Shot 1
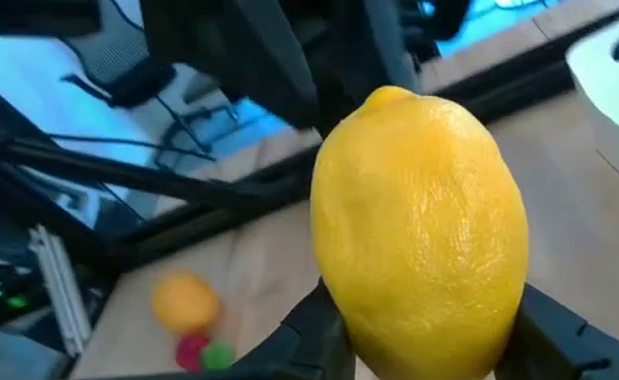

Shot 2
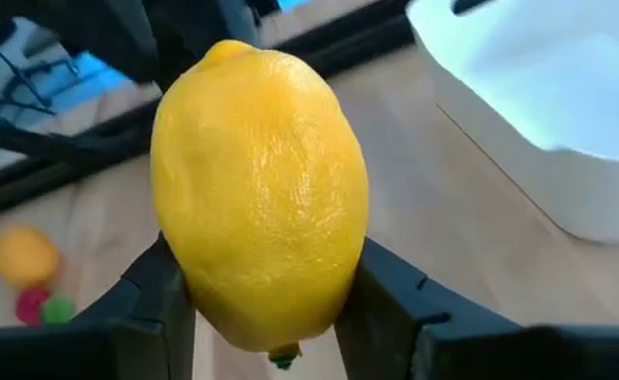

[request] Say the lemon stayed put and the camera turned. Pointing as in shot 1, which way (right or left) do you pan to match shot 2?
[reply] right
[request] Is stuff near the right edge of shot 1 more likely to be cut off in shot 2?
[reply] no
